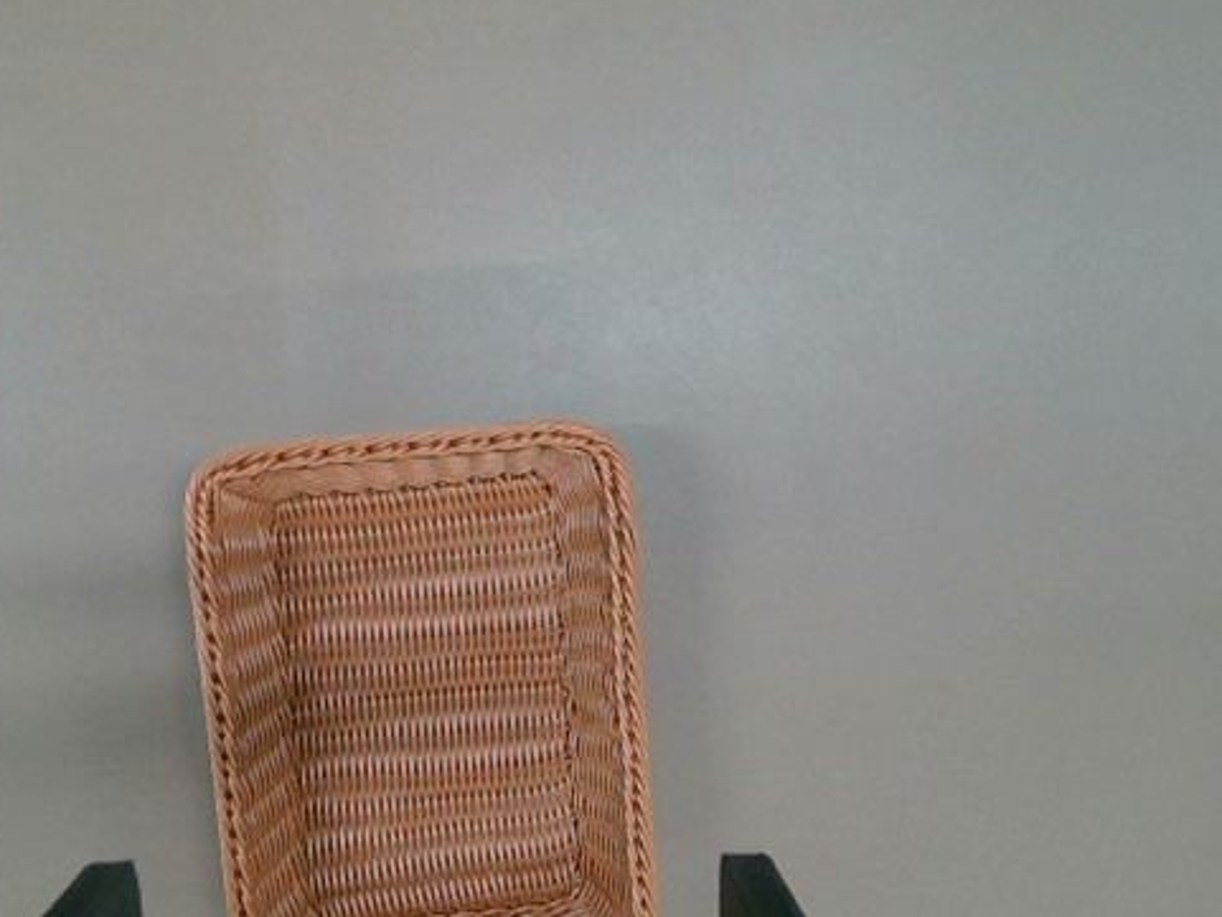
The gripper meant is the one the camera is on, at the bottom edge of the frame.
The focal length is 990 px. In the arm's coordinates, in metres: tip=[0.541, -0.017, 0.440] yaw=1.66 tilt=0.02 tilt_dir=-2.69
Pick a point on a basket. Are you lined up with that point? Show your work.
Basket: at (415, 600)
Going straight down, the gripper lands at: (478, 548)
Offset right in the picture ≈ -0.039 m
Offset up in the picture ≈ -0.031 m
Picture right, in the arm's axes = (cos(yaw), sin(yaw)) = (cos(1.66), sin(1.66)) = (-0.089, 0.996)
Picture up, in the arm's axes = (-sin(yaw), cos(yaw)) = (-0.996, -0.089)
Move = offset right * picture right + offset up * picture up = -0.039 * (-0.089, 0.996) + (-0.031) * (-0.996, -0.089) = (0.034, -0.036) m
Target = tip + move = (0.541, -0.017) + (0.034, -0.036) = (0.575, -0.053) m
Distance to move = sqrt(0.034^2 + (-0.036)^2) = 0.050 m
Lined up (within 0.02 m)? 0.050 >= 0.02, so no
